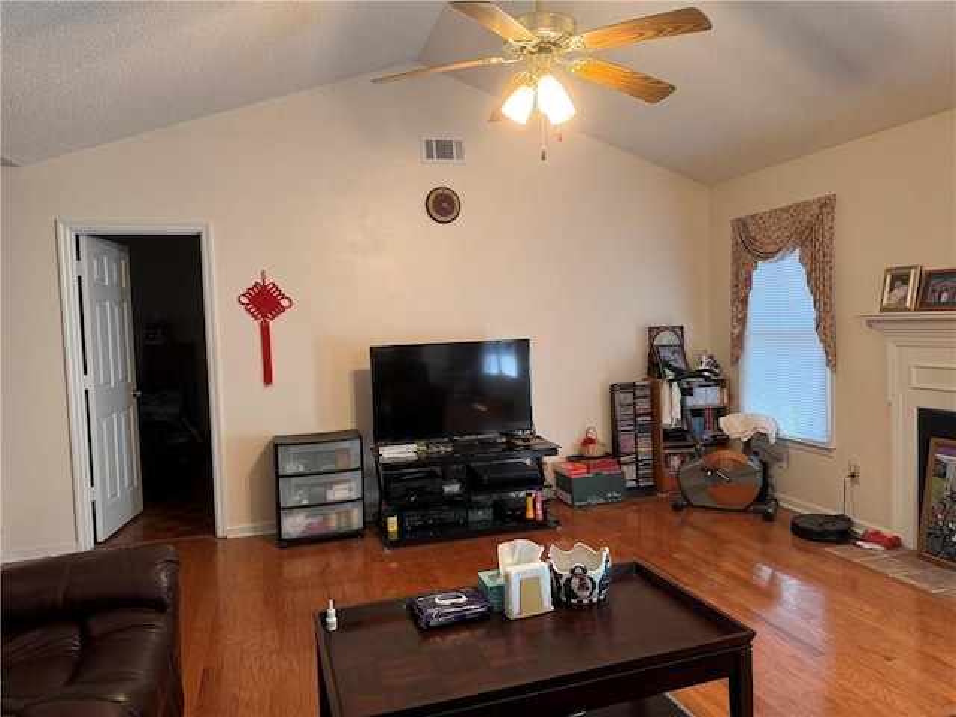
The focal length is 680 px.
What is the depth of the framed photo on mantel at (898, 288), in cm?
386.1
